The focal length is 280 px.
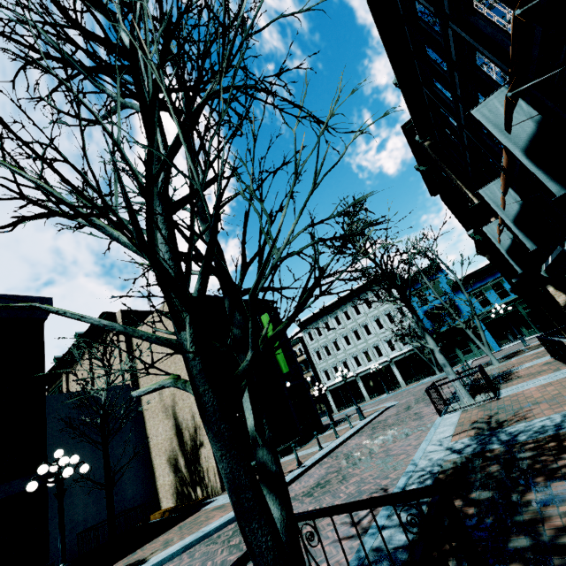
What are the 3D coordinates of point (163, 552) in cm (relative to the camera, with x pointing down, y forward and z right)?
(794, 834, -353)

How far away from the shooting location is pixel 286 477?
11422 millimetres

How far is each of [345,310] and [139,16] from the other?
128ft

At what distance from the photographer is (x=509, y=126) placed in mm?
5859

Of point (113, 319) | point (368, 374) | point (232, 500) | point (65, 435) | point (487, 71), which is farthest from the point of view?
point (368, 374)

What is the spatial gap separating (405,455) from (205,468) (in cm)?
1151

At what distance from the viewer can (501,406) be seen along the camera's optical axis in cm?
869

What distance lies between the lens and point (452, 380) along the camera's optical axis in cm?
1037

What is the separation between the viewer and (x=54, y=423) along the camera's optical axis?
622 inches

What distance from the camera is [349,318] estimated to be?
39.1 m

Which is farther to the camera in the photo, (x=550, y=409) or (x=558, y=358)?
(x=558, y=358)

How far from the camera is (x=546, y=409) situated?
6.84 m

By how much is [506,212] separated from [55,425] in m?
23.9

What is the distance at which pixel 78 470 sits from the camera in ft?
50.8

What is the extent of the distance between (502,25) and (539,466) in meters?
8.64

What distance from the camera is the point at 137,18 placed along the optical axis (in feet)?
7.49

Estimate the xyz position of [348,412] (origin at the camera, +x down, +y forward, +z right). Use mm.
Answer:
(15079, 32938, 7565)

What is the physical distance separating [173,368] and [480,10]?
20005mm

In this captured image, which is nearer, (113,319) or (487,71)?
(487,71)

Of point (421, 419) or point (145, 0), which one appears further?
point (421, 419)

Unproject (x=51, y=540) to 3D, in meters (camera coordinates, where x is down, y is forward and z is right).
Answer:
(12.27, 13.47, -11.01)

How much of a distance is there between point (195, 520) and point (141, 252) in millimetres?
13144

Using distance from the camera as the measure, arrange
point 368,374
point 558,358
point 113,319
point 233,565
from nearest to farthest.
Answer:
point 233,565 → point 558,358 → point 113,319 → point 368,374
